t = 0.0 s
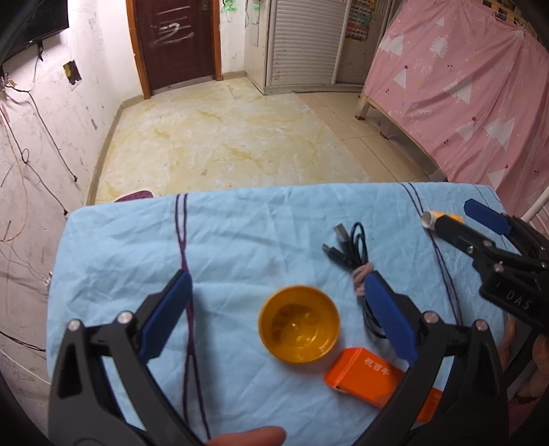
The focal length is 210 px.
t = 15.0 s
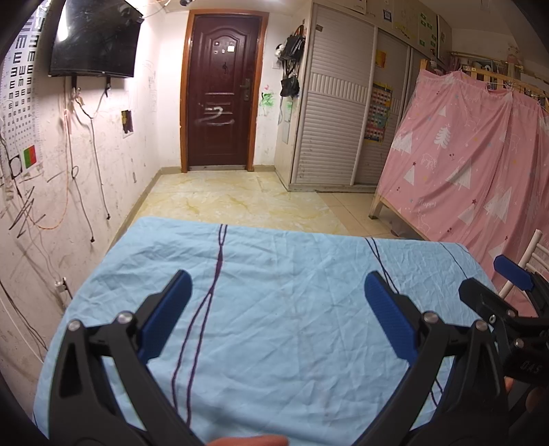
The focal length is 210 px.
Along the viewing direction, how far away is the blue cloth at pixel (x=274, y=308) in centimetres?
approximately 18.0 cm
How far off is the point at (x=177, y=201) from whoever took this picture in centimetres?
approximately 178.6 cm
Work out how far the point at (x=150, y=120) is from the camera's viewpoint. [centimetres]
approximately 175.0 cm
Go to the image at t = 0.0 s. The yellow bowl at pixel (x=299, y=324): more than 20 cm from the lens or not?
no
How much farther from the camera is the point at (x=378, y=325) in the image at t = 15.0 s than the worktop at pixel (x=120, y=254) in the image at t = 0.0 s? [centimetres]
4.8 cm
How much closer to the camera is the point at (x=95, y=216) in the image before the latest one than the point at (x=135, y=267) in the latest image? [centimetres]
5.2 cm
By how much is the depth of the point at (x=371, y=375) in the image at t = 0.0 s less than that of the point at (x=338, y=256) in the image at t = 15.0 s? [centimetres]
17.5 cm
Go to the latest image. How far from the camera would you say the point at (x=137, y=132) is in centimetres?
approximately 147.9 cm
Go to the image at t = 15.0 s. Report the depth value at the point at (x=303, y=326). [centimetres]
approximately 16.6 cm
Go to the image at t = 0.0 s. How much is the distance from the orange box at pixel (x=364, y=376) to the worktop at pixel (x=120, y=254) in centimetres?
approximately 17.0 cm
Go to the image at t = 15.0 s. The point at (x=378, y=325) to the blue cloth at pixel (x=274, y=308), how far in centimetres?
approximately 10.3 cm
